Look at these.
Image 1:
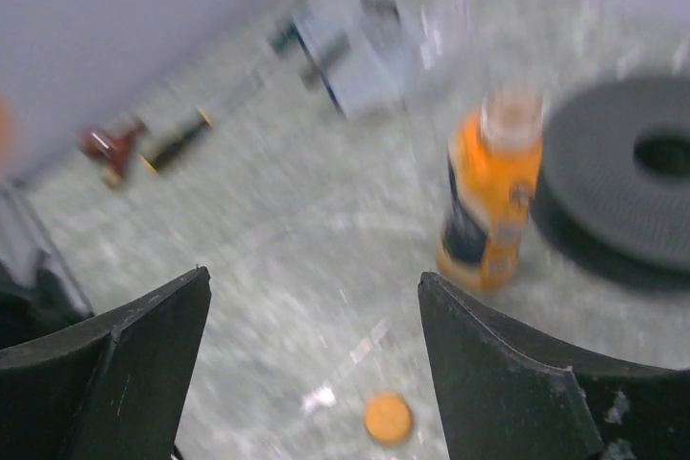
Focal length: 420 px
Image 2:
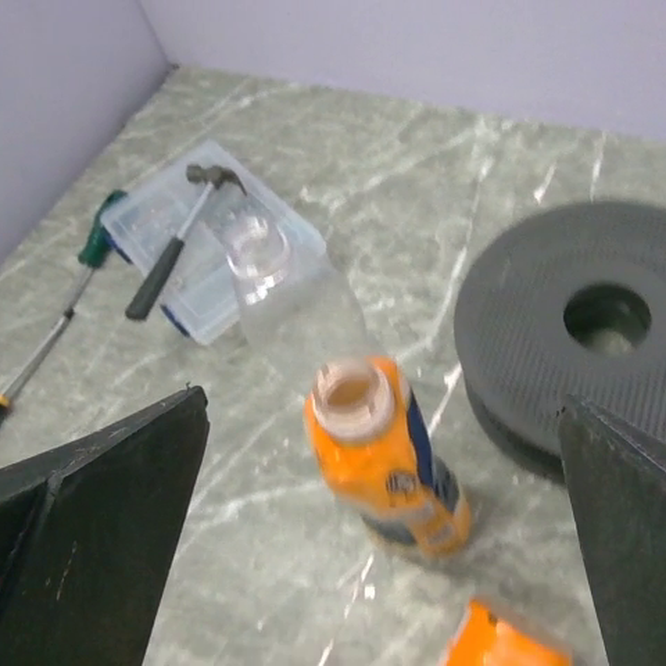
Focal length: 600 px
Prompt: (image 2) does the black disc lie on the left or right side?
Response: right

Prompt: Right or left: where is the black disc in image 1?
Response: right

